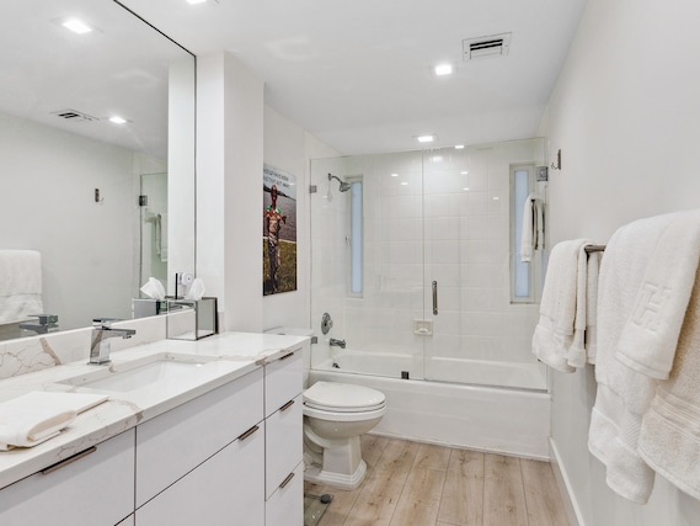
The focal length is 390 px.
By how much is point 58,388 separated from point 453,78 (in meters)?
2.36

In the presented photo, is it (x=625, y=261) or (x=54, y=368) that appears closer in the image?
(x=625, y=261)

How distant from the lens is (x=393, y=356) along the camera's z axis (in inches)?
132

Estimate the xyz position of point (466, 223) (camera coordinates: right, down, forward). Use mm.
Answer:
(996, -336, 3319)

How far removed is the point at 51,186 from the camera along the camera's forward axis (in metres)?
1.40

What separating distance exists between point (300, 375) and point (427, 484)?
1155 mm

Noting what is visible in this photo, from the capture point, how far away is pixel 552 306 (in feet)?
4.85

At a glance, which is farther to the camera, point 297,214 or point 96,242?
point 297,214

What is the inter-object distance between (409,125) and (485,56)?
1.04 meters

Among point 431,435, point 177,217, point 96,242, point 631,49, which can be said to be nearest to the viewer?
point 631,49

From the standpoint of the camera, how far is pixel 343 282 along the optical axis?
11.8ft

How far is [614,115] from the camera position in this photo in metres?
1.32

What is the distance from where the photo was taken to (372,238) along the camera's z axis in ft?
11.7

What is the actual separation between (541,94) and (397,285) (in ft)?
5.84

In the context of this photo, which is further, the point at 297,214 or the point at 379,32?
the point at 297,214

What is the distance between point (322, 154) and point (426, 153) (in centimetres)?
91

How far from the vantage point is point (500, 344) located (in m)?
3.25

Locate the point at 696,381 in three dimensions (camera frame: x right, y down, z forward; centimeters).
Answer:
(54, 18, 61)

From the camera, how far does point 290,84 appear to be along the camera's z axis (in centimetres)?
237

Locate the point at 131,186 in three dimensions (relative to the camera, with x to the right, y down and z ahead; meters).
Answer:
(-0.99, -0.34, 1.76)

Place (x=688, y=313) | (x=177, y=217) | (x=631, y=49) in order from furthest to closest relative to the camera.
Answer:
(x=177, y=217) > (x=631, y=49) > (x=688, y=313)

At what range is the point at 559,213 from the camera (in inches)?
89.7

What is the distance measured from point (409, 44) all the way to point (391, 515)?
7.84ft
